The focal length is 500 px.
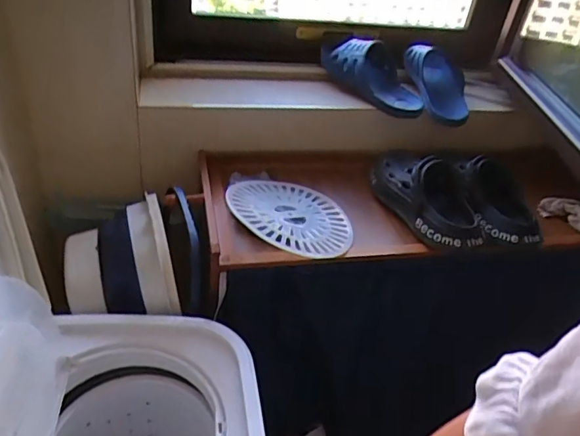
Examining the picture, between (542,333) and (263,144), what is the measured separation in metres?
0.700

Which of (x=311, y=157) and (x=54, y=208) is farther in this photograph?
(x=311, y=157)

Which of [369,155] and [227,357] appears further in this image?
[369,155]

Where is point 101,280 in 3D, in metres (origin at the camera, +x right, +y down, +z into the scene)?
(-0.298, 0.099, 0.787)

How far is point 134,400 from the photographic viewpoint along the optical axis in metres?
0.773

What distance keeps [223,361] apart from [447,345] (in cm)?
52.5

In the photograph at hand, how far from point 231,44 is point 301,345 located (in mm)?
608

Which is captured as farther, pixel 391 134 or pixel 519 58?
pixel 519 58

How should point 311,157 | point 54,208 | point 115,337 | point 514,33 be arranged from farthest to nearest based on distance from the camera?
point 514,33
point 311,157
point 54,208
point 115,337

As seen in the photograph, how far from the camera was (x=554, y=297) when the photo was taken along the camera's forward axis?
3.250 ft

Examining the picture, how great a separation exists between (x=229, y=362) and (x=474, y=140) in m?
0.729

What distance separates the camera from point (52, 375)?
0.636m

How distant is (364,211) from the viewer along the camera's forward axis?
0.960 meters

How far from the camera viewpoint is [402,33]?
1111mm

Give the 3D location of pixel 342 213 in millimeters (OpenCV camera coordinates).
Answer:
(97, -8, 917)

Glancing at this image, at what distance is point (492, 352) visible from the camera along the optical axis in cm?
104.4

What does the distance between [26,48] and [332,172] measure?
0.600m

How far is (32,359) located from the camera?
60.2 centimetres

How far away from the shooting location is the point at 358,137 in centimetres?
106.0

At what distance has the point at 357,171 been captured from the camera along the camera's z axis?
3.451 feet

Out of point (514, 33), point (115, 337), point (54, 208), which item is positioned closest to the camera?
point (115, 337)

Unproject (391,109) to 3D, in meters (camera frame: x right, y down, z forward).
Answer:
(0.204, -0.218, 1.002)

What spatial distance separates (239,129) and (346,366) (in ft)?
1.779
